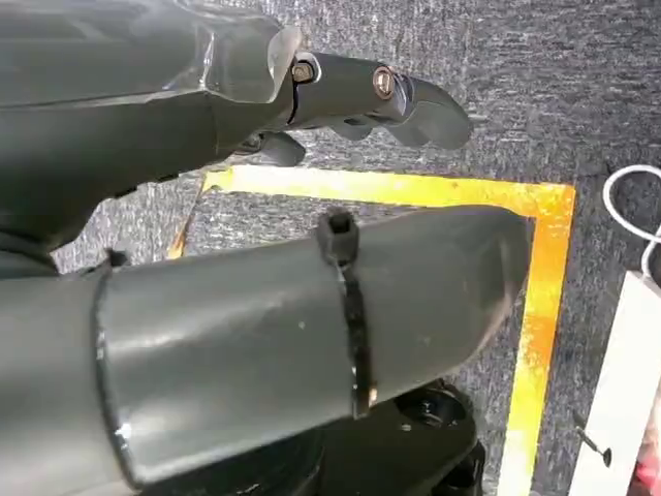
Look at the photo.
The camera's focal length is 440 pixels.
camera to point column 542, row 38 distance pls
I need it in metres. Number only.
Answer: 0.535
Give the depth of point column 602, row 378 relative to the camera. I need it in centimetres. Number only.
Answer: 55.4
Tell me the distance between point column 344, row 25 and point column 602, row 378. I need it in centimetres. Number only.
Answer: 60.1
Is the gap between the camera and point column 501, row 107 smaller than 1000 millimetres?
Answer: yes
